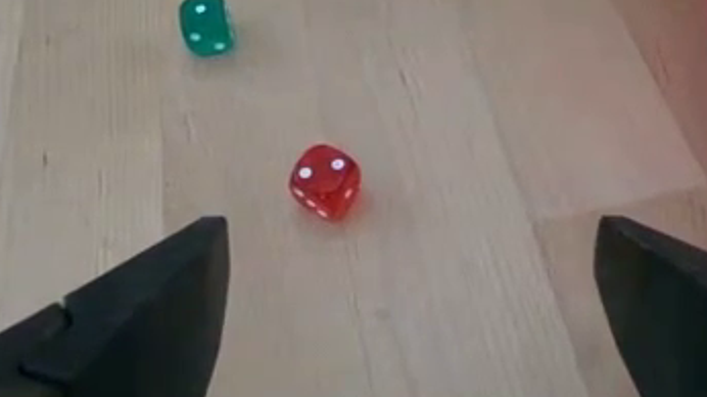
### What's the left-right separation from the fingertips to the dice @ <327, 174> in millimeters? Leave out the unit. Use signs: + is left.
18

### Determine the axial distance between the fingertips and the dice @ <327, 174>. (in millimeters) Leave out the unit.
56

